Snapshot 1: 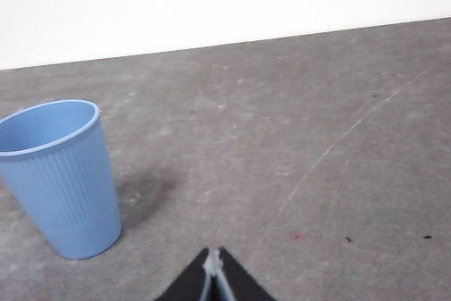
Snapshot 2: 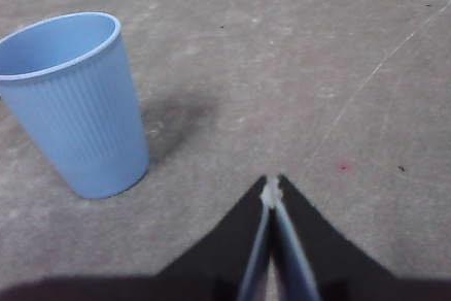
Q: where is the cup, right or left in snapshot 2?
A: left
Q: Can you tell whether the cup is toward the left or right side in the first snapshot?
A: left
